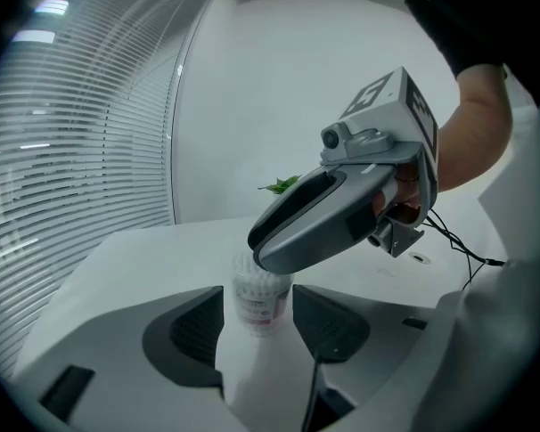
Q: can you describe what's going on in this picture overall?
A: it's a bright, mostly white room with blinds along the left side and a white table in the middle. a clear container with white contents sits between the jaws of the gripper at the bottom. on the right, someone's arm is holding another grey gripper device, with a bit of green plant peeking out behind it.
Q: Tell me the distance from the viewpoint to the point at (151,216).
A: 0.460 metres
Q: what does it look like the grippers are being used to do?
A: it looks like one gripper is steadying or grabbing the clear container while the other one works above it.
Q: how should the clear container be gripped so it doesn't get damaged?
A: gently around its sides, keeping it upright
Q: Is the distance from the camera to the point at (200,169) smaller than the distance from the camera to the point at (146,225)? Answer yes or no.
A: no
Q: Can you tell how much farther the camera is from the white table at pixel (141,260) than from the point at (294,264)?
A: 0.097 metres
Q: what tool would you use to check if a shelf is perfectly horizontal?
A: a spirit level
